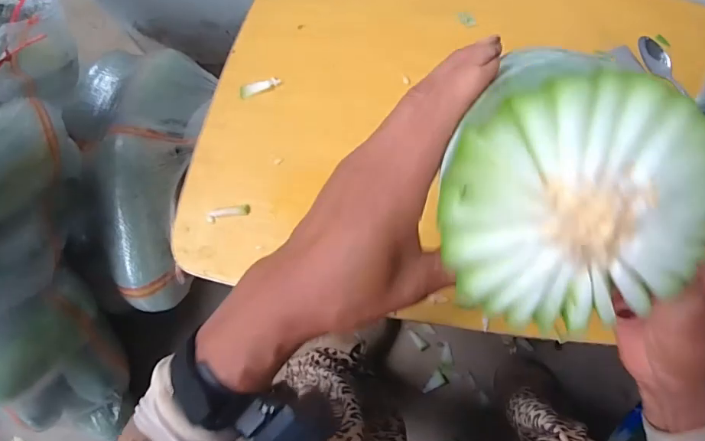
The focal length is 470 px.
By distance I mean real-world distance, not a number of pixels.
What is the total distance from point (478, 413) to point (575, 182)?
21.61 inches

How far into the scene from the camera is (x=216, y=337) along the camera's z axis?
0.237 metres

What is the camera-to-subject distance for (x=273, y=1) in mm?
485

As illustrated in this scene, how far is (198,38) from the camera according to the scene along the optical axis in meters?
0.776

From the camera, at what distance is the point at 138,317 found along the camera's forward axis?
627 millimetres

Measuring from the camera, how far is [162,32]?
76.5 centimetres

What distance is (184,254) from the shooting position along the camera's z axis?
1.400 ft

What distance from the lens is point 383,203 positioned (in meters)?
0.188

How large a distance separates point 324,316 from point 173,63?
53.9 centimetres

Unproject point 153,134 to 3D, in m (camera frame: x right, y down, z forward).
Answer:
(-0.249, -0.102, 0.541)

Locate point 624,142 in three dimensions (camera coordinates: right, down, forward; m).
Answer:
(0.092, -0.027, 0.139)

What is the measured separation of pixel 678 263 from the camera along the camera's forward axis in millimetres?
158

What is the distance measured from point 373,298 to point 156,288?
0.431 m

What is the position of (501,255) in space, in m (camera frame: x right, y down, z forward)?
(0.055, 0.014, 0.170)

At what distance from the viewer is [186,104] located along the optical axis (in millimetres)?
587
